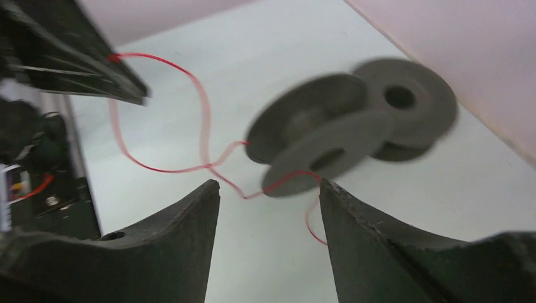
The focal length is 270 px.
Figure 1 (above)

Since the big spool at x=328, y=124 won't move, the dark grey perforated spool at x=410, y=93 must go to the left in the image to meet it.
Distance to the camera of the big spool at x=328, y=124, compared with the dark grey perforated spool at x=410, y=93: closer.
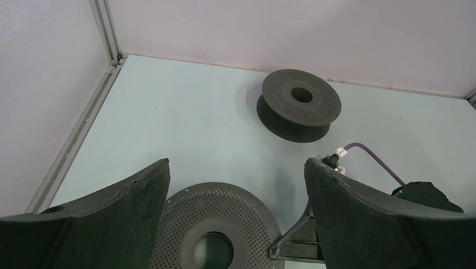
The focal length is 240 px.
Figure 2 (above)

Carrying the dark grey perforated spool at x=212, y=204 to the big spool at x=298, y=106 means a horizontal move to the right in the frame.
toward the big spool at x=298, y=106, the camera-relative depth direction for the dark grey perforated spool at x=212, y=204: farther
